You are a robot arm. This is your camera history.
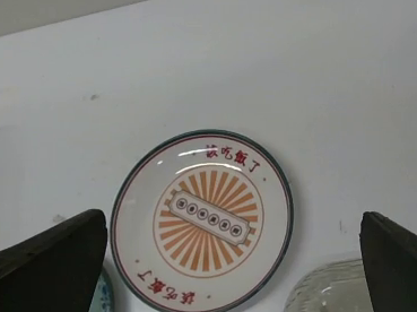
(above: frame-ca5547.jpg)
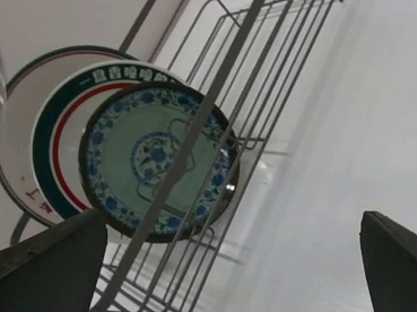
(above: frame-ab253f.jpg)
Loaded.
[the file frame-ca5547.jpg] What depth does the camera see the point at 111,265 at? The distance from the camera to the point at 111,265 is 19.4 inches.
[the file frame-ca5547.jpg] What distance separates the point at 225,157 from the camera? The image puts the point at 225,157 at a depth of 19.5 inches.
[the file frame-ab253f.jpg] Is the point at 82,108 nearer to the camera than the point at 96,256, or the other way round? Of the point at 82,108 and the point at 96,256, the one nearer the lens is the point at 96,256.
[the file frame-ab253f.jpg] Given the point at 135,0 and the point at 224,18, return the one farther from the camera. Of the point at 135,0 and the point at 224,18, the one sitting further away is the point at 135,0.
